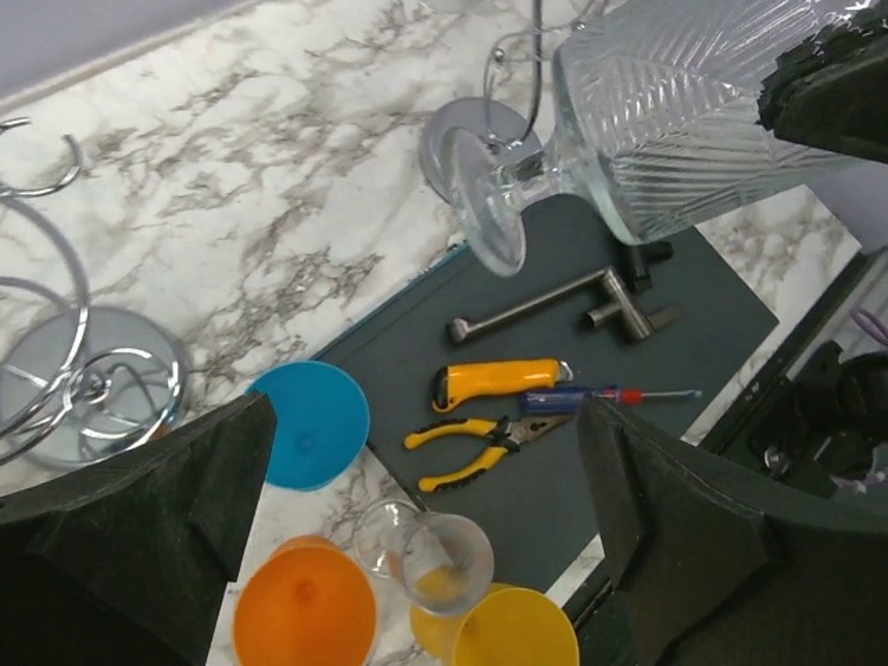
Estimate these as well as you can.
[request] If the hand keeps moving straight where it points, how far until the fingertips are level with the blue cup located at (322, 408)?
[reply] 13 cm in the pointing direction.
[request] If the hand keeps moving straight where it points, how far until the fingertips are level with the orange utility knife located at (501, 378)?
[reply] 21 cm in the pointing direction.
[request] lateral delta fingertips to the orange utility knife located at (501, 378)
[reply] Looks like 6 cm to the right.
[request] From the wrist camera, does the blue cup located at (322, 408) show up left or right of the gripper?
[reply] The blue cup located at (322, 408)? left.
